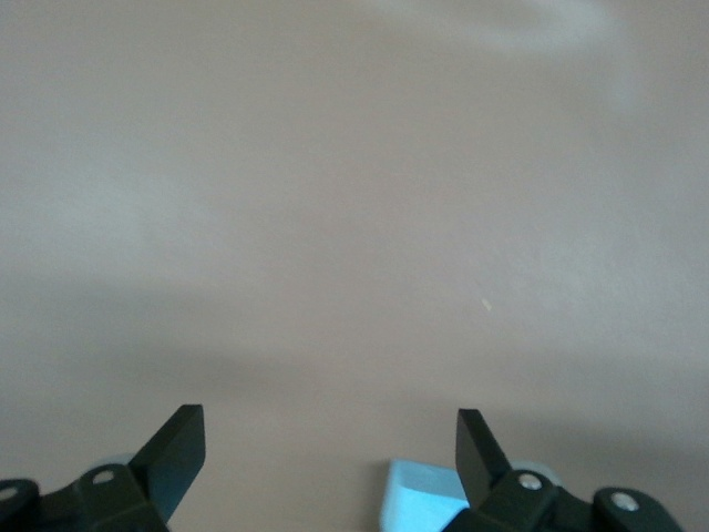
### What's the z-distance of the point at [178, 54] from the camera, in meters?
The camera is 0.402 meters from the point at [178, 54].

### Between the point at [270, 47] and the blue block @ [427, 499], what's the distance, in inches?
Straight line: 16.8 inches.

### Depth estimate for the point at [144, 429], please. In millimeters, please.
Maybe 388 millimeters.

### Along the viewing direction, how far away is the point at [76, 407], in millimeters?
Roughly 389 millimeters from the viewpoint.

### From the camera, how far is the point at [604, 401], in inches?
Around 15.0 inches.

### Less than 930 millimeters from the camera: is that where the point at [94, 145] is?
Yes.

